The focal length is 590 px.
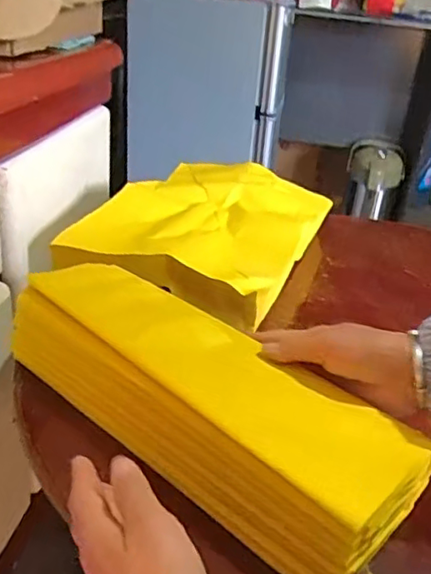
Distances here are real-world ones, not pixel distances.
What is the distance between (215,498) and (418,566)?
14.3 cm

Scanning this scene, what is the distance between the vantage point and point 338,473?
0.37 m

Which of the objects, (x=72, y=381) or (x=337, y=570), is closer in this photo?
(x=337, y=570)

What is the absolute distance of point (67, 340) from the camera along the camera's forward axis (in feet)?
1.63

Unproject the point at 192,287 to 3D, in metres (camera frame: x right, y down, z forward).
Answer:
(-0.024, 0.000, 0.619)

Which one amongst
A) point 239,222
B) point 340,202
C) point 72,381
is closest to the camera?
point 72,381

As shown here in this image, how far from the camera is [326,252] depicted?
0.87 meters

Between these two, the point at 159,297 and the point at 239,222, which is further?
the point at 239,222

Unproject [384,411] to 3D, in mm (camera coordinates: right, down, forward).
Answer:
(128, 95, 445)

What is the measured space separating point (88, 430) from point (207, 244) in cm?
28.8

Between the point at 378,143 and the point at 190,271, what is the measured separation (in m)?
1.64

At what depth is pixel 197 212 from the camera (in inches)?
32.21

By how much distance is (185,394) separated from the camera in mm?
415

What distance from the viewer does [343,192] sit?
2.37m

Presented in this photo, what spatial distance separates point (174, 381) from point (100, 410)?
0.301 ft

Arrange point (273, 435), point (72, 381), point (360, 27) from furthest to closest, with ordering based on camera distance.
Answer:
point (360, 27) > point (72, 381) > point (273, 435)

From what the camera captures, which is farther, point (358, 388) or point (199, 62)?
point (199, 62)

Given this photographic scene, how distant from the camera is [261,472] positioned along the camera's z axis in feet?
1.24

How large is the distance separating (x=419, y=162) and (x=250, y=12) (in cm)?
149.1

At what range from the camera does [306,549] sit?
363 millimetres

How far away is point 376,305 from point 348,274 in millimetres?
69

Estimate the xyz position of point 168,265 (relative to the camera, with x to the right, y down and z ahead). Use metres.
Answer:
(-0.050, -0.023, 0.633)

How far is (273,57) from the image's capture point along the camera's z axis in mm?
1423
